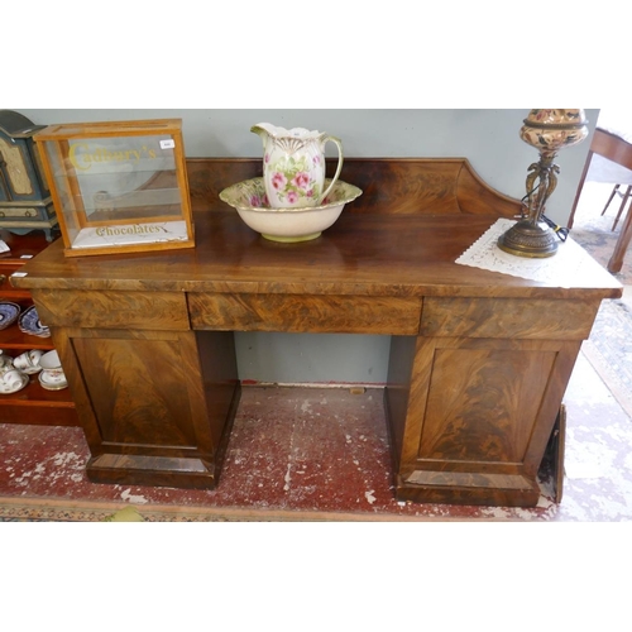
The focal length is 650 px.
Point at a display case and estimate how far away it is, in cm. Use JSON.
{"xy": [119, 185], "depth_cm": 194.9}
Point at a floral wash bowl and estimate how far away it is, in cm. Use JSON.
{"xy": [287, 218], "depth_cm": 189.5}
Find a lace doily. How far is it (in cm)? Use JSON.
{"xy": [534, 267], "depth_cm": 181.4}
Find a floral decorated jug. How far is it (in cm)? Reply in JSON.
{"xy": [295, 166], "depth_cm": 187.8}
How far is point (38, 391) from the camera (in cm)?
242.9
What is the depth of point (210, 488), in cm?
221.6
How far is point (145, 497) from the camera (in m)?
2.193
